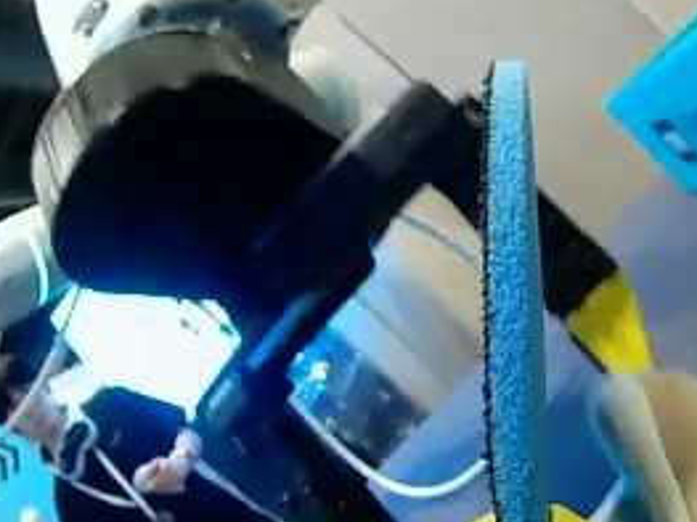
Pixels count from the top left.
Could you work out the distance between the spot at [382, 200] and the spot at [584, 112]?
(1) 1.67 metres (2) 0.84 metres
1
Now find how far the spot at [327, 22] is from the spot at [661, 1].
(1) 5.60 metres (2) 1.93 metres (3) 1.14 metres (4) 3.29 metres
3
I'd like to know the distance between the spot at [568, 290] and the spot at [245, 393].
(1) 0.06 metres (2) 0.11 metres
2
Give me the depth of the spot at [245, 393].
(1) 0.37 metres (2) 0.09 metres (3) 0.18 metres
3
Tell me the distance from the camera to the spot at [382, 200].
(1) 0.69 metres (2) 0.15 metres (3) 0.32 metres (4) 1.49 metres
2
Which of the two, the spot at [661, 1] or the spot at [568, 290], is further from the camera?
(1) the spot at [661, 1] (2) the spot at [568, 290]
1
the depth at the spot at [584, 112]?
(1) 2.61 metres (2) 1.59 metres
2
farther from camera: the spot at [608, 213] or the spot at [327, 22]?
(1) the spot at [608, 213] (2) the spot at [327, 22]
2
